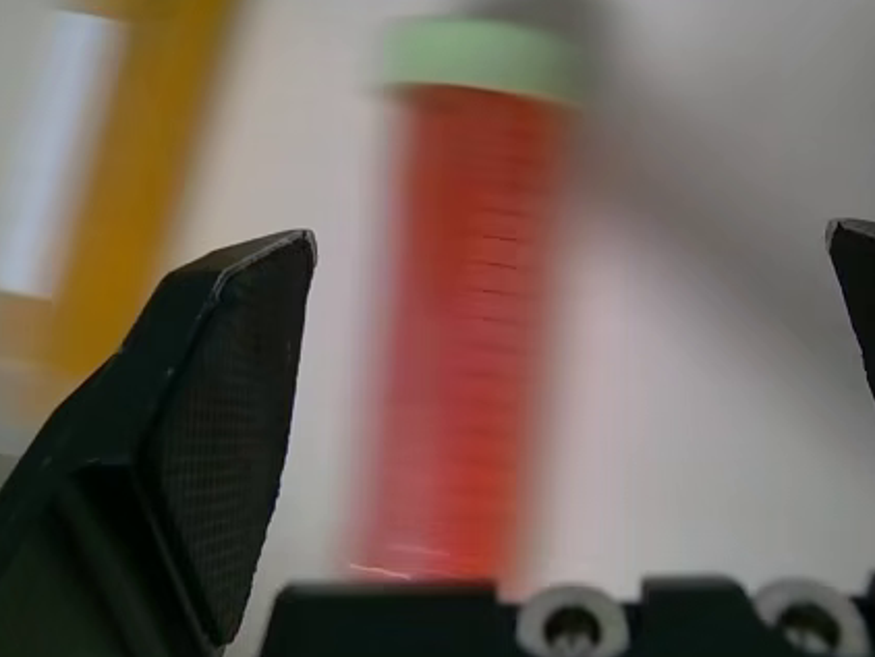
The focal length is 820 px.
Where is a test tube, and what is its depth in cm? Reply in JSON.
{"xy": [486, 88], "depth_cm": 13.6}
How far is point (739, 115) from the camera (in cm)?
14.9
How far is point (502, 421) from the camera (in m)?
0.14
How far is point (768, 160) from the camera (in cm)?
14.7
